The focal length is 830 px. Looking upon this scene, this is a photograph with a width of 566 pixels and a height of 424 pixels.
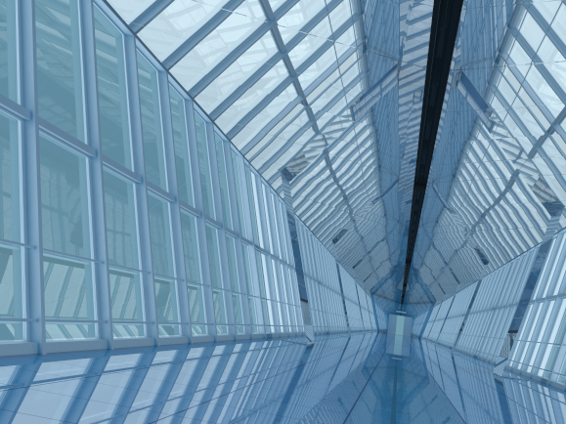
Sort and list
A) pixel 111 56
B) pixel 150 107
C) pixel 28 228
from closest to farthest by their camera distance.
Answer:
pixel 28 228 < pixel 150 107 < pixel 111 56

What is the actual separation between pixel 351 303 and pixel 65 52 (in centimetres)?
3137

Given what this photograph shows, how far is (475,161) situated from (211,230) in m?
17.4

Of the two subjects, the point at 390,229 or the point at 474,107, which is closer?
the point at 474,107

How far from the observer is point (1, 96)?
311 inches

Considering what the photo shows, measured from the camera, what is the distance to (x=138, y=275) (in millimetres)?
27611

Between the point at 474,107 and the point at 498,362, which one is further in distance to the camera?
the point at 498,362

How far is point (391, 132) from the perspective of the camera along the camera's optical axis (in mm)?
13388

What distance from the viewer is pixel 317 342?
2531 centimetres

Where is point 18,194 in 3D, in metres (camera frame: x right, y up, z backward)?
(-10.17, 0.72, -32.40)

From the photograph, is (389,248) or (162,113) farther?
(389,248)

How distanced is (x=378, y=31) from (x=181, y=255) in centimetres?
677

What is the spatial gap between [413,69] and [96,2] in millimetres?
4738

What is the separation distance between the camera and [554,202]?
68.7ft

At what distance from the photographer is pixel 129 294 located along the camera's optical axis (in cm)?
2740

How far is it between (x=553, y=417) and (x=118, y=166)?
626cm

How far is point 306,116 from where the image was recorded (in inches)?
572

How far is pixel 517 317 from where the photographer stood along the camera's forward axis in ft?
75.1

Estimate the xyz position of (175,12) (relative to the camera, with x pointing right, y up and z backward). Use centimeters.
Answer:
(-143, 263, -1072)

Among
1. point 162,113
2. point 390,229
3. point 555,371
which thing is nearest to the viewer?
point 162,113

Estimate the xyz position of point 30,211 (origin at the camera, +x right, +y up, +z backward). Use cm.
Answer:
(-251, 2, -844)

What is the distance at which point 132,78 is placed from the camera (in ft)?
41.8

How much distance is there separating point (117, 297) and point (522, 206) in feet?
43.0
